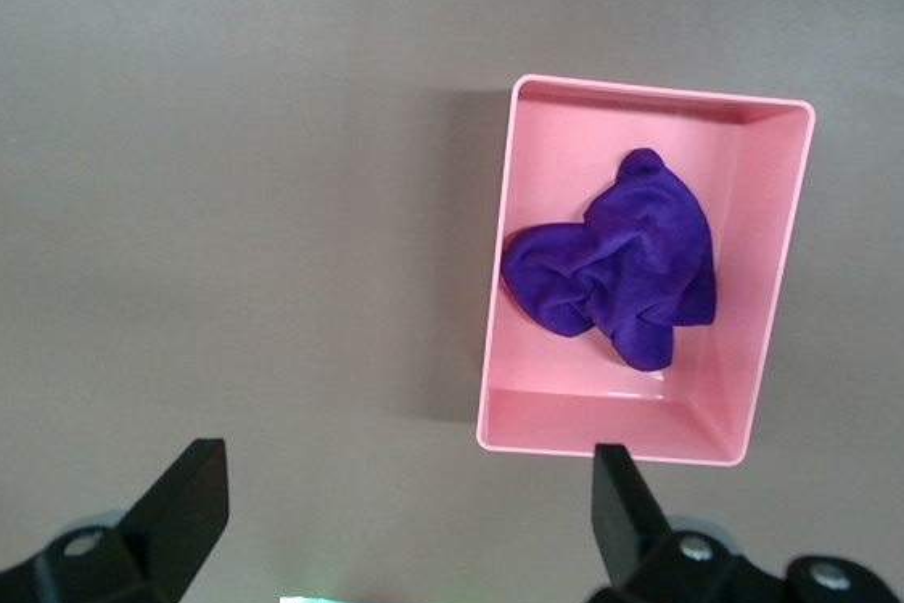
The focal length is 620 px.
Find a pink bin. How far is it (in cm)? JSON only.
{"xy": [558, 396], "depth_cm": 63.1}
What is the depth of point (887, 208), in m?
0.596
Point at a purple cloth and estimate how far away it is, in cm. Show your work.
Location: (631, 270)
Opposite edges: (551, 329), (705, 218)
Apparent size = sqrt((705 - 551)**2 + (329 - 218)**2) = 190 px
Actual size ~ 17.9 cm
Distance = focal length * actual size / apparent size = 620 * 17.9 / 190 = 58.4 cm
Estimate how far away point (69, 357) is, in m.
0.615
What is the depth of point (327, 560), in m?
0.670
